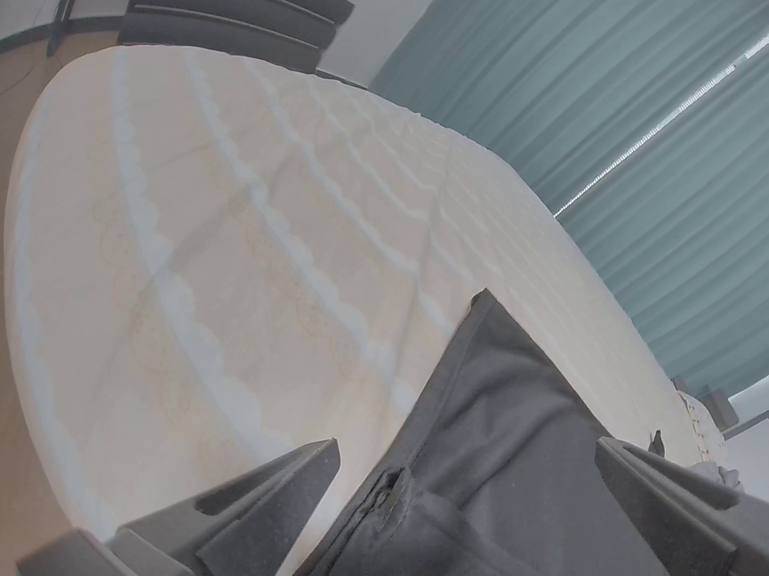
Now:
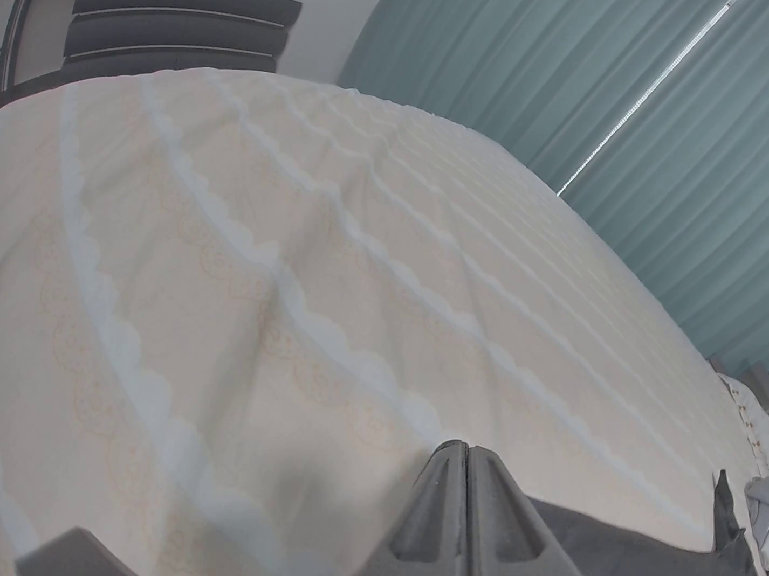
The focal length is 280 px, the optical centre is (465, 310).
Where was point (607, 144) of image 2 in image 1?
[603, 178]
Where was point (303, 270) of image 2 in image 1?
[432, 228]
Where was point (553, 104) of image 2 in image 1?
[562, 137]
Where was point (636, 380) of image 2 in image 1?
[592, 343]
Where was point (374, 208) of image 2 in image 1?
[450, 206]
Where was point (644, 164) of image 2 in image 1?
[633, 199]
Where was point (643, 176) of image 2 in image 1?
[631, 209]
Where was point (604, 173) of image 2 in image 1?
[597, 203]
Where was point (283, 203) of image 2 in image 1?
[413, 194]
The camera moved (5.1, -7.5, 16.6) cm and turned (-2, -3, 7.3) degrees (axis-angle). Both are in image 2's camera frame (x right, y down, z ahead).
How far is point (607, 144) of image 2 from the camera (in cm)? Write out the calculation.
Match in image 1: (603, 178)
Lens distortion: too large to triangulate
Estimated depth ≈ 112.8 cm
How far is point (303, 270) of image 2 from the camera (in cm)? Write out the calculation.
Match in image 1: (432, 228)
Lens distortion: too large to triangulate
Estimated depth ≈ 13.2 cm
